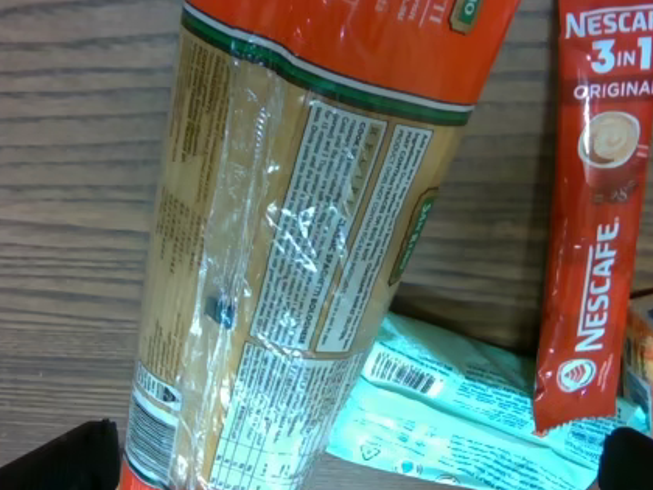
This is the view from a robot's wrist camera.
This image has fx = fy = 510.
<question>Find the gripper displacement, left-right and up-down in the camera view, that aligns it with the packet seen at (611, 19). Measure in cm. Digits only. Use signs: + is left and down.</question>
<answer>[-6.8, -7.6]</answer>
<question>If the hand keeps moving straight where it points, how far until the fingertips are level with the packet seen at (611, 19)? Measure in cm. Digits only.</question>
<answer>8.2</answer>
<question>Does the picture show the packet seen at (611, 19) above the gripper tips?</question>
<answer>yes</answer>
